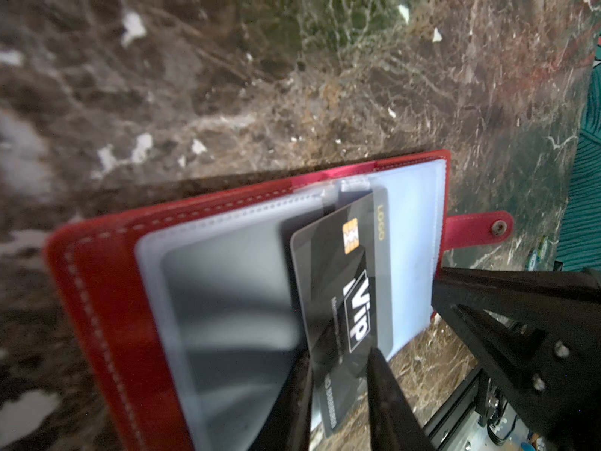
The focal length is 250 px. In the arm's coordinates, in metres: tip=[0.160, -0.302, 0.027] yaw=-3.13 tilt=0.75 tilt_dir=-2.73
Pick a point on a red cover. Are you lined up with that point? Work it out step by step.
Red cover: at (90, 248)
Going straight down, the gripper lands at: (330, 360)
Offset right in the image ≈ -0.059 m
Offset up in the image ≈ 0.052 m
Image right, in the arm's axes = (cos(yaw), sin(yaw)) = (cos(-3.13), sin(-3.13)) = (-1.000, -0.012)
Image up, in the arm's axes = (-sin(yaw), cos(yaw)) = (0.012, -1.000)
Move = offset right * image right + offset up * image up = -0.059 * (-1.000, -0.012) + 0.052 * (0.012, -1.000) = (0.060, -0.051) m
New position = tip + move = (0.160, -0.302) + (0.060, -0.051) = (0.220, -0.353) m
Length of the move = sqrt(0.060^2 + (-0.051)^2) = 0.079 m
Lined up (within 0.02 m)? 0.079 >= 0.02, so no
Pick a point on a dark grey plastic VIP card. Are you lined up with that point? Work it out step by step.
Dark grey plastic VIP card: at (335, 259)
Going straight down, the gripper lands at: (330, 360)
Offset right in the image ≈ 0.000 m
Offset up in the image ≈ 0.038 m
Image right, in the arm's axes = (cos(yaw), sin(yaw)) = (cos(-3.13), sin(-3.13)) = (-1.000, -0.012)
Image up, in the arm's axes = (-sin(yaw), cos(yaw)) = (0.012, -1.000)
Move = offset right * image right + offset up * image up = 0.000 * (-1.000, -0.012) + 0.038 * (0.012, -1.000) = (0.000, -0.038) m
New position = tip + move = (0.160, -0.302) + (0.000, -0.038) = (0.160, -0.340) m
Length of the move = sqrt(0.000^2 + (-0.038)^2) = 0.038 m
Lined up (within 0.02 m)? 0.038 >= 0.02, so no
